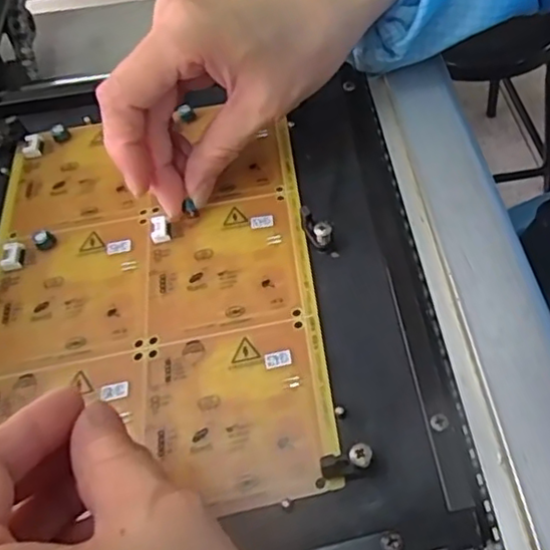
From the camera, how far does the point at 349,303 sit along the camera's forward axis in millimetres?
279

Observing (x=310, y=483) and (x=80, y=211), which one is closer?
(x=310, y=483)

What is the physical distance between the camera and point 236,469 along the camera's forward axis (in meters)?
0.252

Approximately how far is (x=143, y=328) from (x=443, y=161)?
0.529ft

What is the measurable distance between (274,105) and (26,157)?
5.80 inches

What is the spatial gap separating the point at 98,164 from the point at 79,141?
0.87 inches

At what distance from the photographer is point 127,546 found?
16.2 centimetres

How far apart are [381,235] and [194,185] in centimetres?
9.3

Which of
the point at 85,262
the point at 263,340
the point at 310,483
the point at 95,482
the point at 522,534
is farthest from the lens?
the point at 85,262

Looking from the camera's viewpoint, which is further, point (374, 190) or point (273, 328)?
point (374, 190)

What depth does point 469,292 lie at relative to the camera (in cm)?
26.3

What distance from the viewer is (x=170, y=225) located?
313mm

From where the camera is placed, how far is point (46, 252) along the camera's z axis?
1.049 feet

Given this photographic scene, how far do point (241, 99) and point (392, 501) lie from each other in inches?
7.00

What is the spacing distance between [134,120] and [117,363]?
101 millimetres

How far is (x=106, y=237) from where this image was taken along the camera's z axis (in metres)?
0.319

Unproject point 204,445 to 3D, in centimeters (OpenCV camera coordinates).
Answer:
(-2.4, 6.3, 25.9)

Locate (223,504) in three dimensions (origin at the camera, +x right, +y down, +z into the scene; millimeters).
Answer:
(-16, 81, 247)

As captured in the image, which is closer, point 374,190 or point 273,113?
point 273,113

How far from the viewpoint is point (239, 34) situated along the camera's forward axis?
25.8cm

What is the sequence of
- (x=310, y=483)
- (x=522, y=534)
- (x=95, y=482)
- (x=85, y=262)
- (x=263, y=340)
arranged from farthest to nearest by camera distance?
(x=85, y=262) → (x=263, y=340) → (x=310, y=483) → (x=522, y=534) → (x=95, y=482)

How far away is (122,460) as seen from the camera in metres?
0.193

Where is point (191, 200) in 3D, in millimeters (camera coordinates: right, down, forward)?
(-38, -38, 309)
